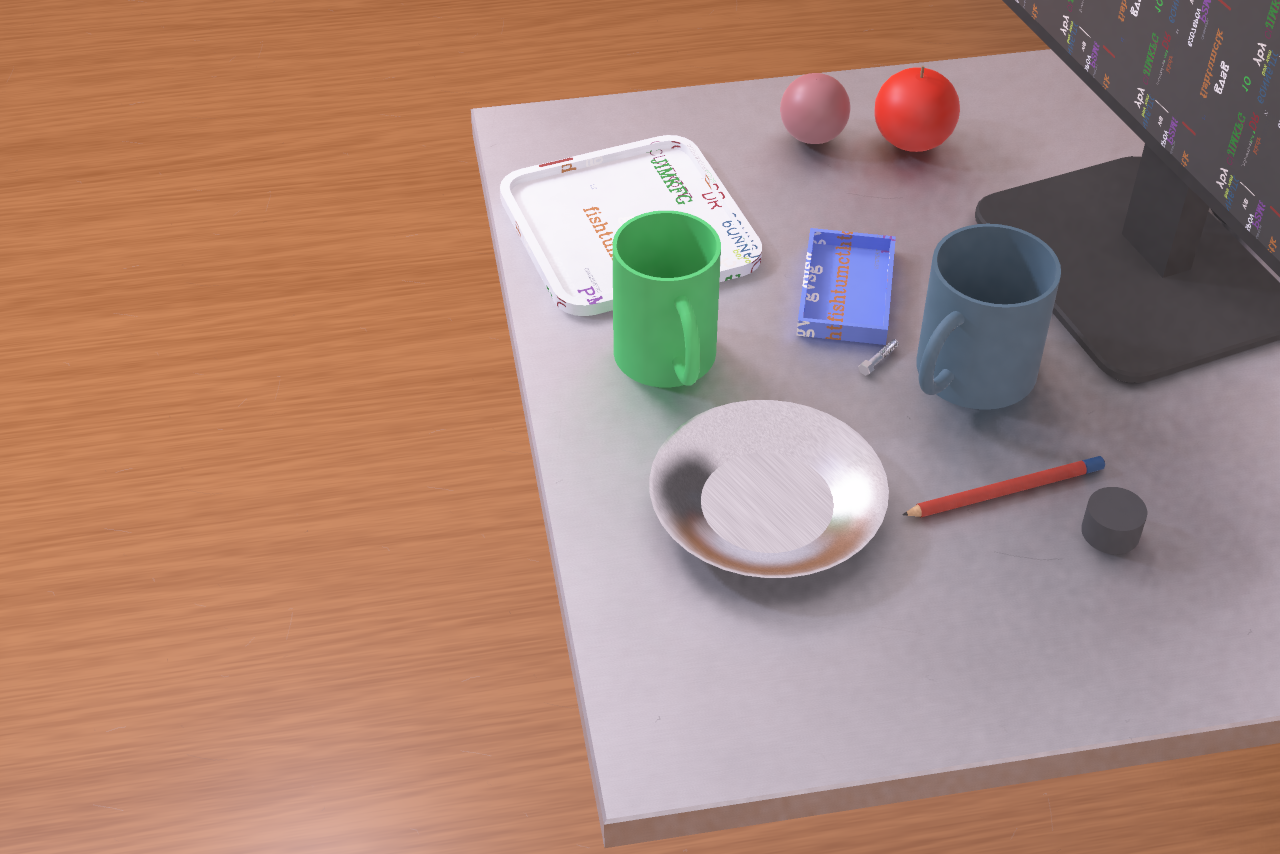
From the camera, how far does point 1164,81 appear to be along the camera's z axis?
4.034 ft

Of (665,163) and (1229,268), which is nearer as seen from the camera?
(1229,268)

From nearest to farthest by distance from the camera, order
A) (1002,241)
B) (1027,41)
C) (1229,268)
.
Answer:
(1002,241), (1229,268), (1027,41)

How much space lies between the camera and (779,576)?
3.622 feet

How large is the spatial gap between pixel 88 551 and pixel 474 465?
47.1cm

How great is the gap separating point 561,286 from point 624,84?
1512mm

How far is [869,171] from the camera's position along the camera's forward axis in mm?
1420

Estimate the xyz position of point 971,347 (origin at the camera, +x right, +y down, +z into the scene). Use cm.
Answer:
(22.4, -5.4, 119.6)

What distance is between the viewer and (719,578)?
3.706ft

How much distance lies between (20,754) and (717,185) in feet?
3.421

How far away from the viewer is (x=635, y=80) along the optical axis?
9.066 ft

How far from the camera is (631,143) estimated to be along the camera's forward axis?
1.427m

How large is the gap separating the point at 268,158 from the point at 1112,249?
1597 millimetres

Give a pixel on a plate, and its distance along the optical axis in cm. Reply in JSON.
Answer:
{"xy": [769, 488], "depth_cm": 117.8}

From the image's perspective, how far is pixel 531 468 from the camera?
219.3 cm

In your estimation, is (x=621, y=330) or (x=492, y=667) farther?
(x=492, y=667)

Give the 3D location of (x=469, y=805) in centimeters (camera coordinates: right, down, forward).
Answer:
(-17.9, 39.8, 186.0)

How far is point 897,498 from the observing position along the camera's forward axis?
1177mm

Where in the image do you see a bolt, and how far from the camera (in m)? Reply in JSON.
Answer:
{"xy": [870, 364], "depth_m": 1.252}
